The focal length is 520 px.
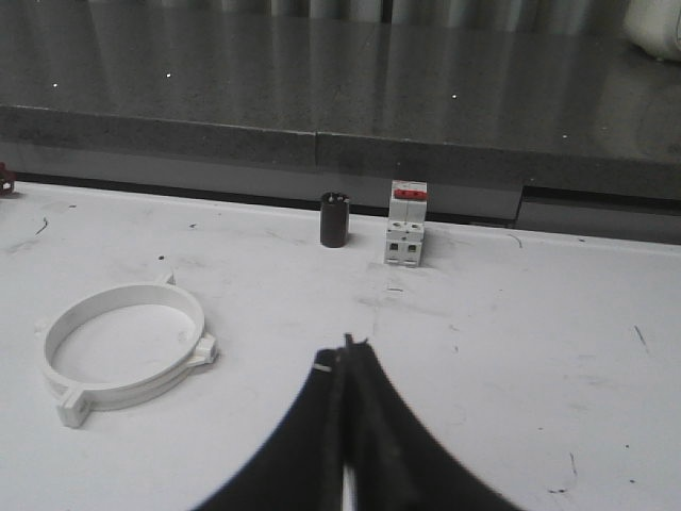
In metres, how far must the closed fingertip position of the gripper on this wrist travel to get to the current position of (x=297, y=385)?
0.28

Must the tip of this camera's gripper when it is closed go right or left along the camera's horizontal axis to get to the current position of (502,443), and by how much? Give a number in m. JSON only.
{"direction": "right", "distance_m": 0.108}

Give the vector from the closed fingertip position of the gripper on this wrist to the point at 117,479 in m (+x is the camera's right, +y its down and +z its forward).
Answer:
(-0.137, 0.112, 0.206)

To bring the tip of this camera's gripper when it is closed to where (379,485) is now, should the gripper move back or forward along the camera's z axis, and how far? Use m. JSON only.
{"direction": "back", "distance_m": 0.051}

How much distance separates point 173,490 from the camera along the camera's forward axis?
31.8 cm

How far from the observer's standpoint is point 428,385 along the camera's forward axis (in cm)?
39.4

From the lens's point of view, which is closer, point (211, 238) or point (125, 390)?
point (125, 390)

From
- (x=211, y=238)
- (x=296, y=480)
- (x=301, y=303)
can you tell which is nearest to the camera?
(x=296, y=480)

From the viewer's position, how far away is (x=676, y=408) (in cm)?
38.3

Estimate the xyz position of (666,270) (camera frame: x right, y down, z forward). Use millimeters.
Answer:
(333, 28, 534)

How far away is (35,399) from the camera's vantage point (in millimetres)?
372

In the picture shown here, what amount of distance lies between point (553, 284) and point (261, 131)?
0.34 metres

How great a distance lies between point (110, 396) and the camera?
361mm

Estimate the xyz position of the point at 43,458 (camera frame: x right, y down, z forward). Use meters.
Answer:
(-0.185, 0.135, 0.333)

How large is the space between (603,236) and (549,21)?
68.5 cm

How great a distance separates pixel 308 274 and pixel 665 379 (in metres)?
0.31

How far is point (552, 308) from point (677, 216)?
20.8cm

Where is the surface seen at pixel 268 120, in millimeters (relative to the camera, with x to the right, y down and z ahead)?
(-76, -136, 583)

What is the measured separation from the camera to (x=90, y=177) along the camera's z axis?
25.28 inches

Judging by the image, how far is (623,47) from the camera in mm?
956

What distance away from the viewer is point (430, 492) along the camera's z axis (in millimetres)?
63

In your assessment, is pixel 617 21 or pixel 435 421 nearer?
pixel 435 421

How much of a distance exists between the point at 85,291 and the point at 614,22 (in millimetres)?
1101

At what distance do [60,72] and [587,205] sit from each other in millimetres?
677

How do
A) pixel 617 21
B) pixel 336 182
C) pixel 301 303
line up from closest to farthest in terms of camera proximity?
pixel 301 303 < pixel 336 182 < pixel 617 21

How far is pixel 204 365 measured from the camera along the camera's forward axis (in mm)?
404

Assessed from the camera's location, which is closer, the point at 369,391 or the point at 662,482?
the point at 369,391
